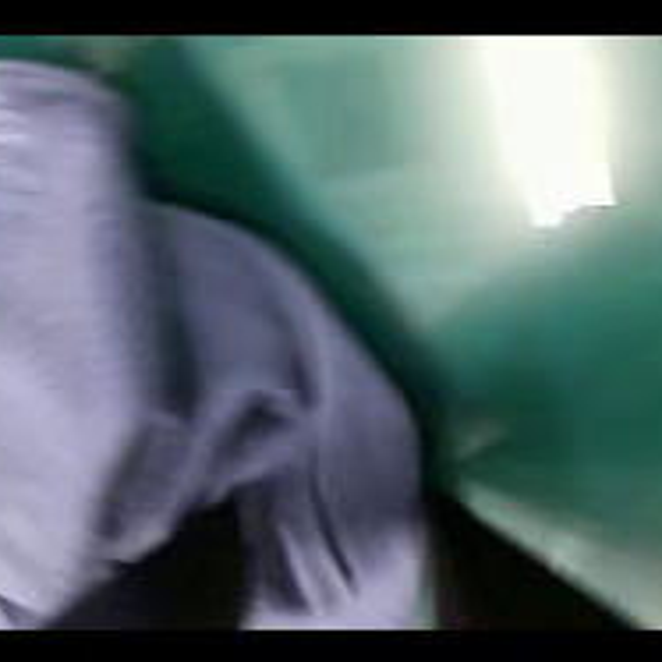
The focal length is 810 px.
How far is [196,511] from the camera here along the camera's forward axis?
13.4 cm

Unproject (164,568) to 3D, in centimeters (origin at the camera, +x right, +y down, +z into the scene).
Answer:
(-2.6, 3.7, 12.3)

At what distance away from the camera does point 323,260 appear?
0.488ft

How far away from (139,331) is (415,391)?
5.2 centimetres

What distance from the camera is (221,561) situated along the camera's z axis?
133 mm

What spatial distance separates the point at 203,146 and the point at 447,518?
82 millimetres

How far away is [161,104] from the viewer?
0.153m

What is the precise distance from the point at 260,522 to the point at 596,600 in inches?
2.11

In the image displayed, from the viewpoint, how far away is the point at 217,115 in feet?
0.495

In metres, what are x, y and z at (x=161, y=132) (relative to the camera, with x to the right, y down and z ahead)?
(-0.032, -0.038, 0.155)

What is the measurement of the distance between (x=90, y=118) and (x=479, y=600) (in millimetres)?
107

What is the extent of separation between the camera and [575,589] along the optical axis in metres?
0.117

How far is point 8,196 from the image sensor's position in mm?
149

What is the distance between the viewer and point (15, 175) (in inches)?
5.88

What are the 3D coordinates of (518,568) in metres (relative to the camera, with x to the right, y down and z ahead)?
(0.029, 0.036, 0.123)

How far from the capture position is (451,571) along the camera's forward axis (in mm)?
137
